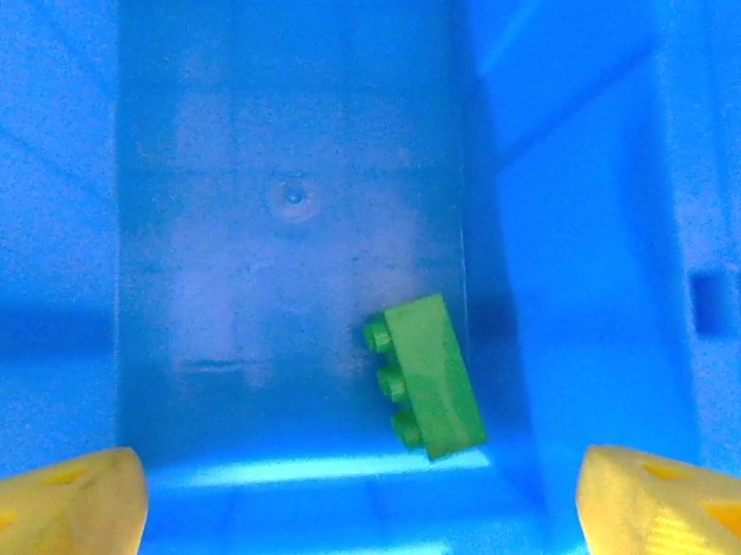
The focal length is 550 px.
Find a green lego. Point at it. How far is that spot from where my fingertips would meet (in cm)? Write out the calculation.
Where the fingertips would meet: pixel (361, 475), depth ≈ 9.4 cm
Green lego: pixel (424, 378), depth ≈ 16.7 cm
Ahead = object depth - fingertip depth = 16.7 - 9.4 = 7.3 cm
Right of the fingertips ≈ 2.0 cm
Down from the fingertips ≈ -0.3 cm
Total distance = sqrt(ahead^2 + right^2 + down^2) = sqrt(7.3^2 + 2.0^2 + (-0.3)^2) = 7.6 cm
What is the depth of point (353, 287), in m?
0.196
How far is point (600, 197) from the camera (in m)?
0.120
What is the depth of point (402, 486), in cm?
16.8
